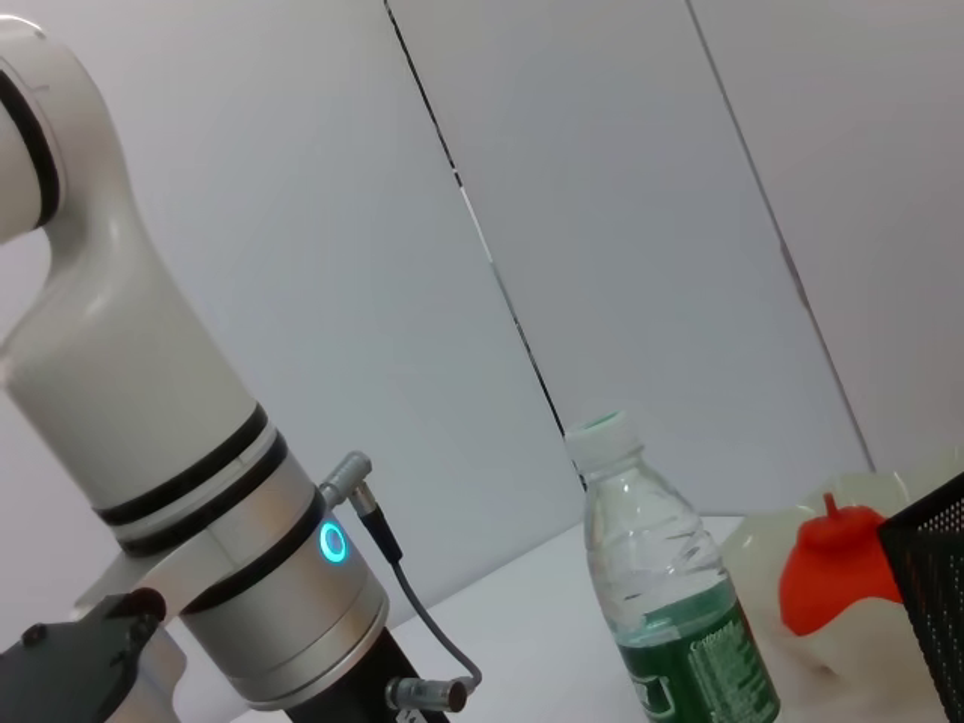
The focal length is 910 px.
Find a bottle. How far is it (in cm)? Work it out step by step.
Position in the image: (663, 595)
Edges: (600, 605), (720, 556)
Span in the image = √((720 - 600)² + (605 - 556)²) = 130 px
Physical span ≈ 5.8 cm
Depth = focal length × physical span / span in the image = 910 × 5.8 / 130 = 40.6 cm
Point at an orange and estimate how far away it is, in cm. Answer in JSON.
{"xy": [826, 568], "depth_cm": 48.3}
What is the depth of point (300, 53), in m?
0.942
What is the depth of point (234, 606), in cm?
33.7
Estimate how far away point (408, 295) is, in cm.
95.9
